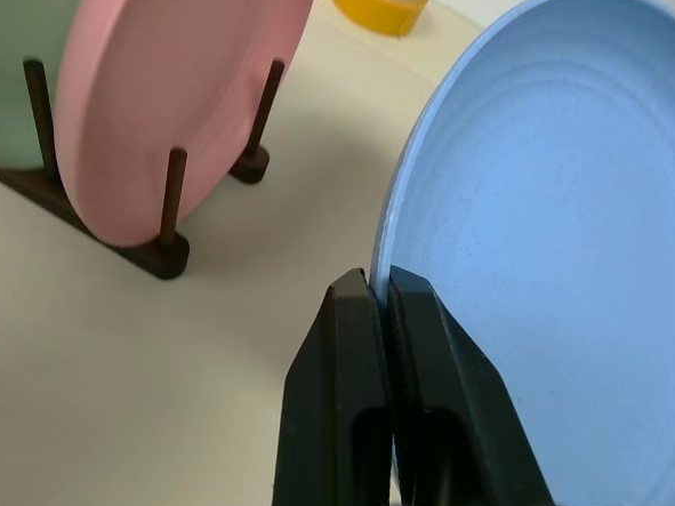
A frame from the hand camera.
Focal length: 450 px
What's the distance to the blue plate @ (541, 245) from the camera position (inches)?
5.6 in
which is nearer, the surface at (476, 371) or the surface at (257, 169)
The surface at (476, 371)
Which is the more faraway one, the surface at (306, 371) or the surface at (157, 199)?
The surface at (157, 199)
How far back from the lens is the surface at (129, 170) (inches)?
8.2 in
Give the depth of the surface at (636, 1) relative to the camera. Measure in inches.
5.2 in
